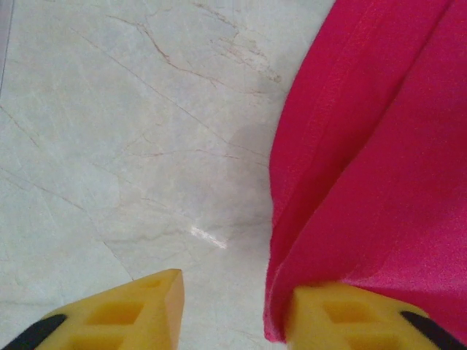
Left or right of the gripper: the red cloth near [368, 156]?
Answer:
Right
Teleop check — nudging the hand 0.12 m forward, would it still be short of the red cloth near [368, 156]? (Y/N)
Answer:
N
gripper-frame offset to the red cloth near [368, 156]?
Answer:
Right: 0.063 m, then up: 0.024 m, then forward: 0.052 m
